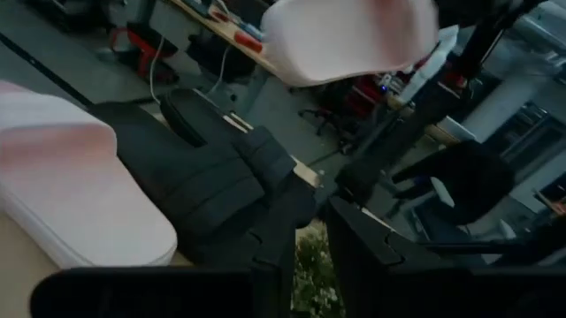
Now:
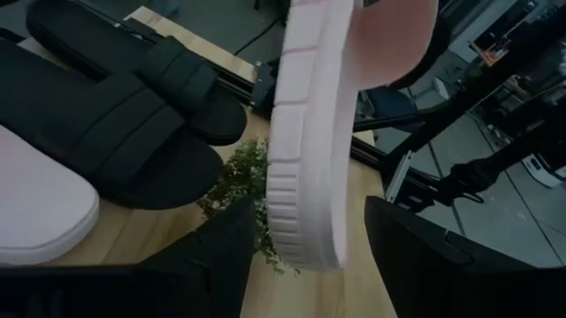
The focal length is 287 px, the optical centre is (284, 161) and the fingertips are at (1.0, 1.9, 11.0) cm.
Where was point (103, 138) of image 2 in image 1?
[197, 189]
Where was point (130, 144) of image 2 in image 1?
[217, 200]
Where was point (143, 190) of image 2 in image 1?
[216, 248]
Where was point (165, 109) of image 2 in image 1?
[251, 179]
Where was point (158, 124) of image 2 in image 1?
[244, 190]
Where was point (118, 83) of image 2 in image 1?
[218, 148]
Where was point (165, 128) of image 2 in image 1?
[249, 194]
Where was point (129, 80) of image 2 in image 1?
[228, 148]
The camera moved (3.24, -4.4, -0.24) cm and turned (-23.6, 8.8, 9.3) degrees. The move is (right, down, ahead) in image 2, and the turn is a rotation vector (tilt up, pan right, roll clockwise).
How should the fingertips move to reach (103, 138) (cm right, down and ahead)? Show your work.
Match in image 1: (197, 189)
Lens distortion: small
Corrected for the turn = (197, 189) rotated by (23.6, -8.8, -9.3) degrees = (138, 85)
Parallax in y = 85 - 138 = -53 px
Pixels from centre = 85 - 161 = -76 px
Depth = (focal length × move down - pixels from centre × move ahead) / parallax = (287 × (-4.4) - (-76) × (-0.24)) / (-53) = (-1262.8 - 18.24) / (-53) = -1281.04 / (-53) = 24.2 cm
Right of the camera ≈ -15.4 cm
Down from the camera ≈ -2.0 cm
From the fingertips = (right, down, depth) - fingertips = (-15.4, -2.0, 24.2) - (1.0, 1.9, 11.0) = (-16.4, -3.9, 13.2) cm
Between the fingers? no
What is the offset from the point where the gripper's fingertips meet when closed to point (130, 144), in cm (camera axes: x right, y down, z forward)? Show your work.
Match in image 1: (217, 200)
Lens distortion: small
Corrected for the turn = (217, 200) rotated by (23.6, -8.8, -9.3) degrees = (164, 94)
Parallax in y = 94 - 144 = -50 px
Pixels from centre = 94 - 161 = -67 px
Depth = (focal length × move down - pixels from centre × move ahead) / parallax = (287 × (-4.4) - (-67) × (-0.24)) / (-50) = (-1262.8 - 16.08) / (-50) = -1278.88 / (-50) = 25.6 cm
Right of the camera ≈ -13.9 cm
Down from the camera ≈ -1.5 cm
From the fingertips = (right, down, depth) - fingertips = (-13.9, -1.5, 25.6) - (1.0, 1.9, 11.0) = (-14.9, -3.4, 14.6) cm
Between the fingers? no
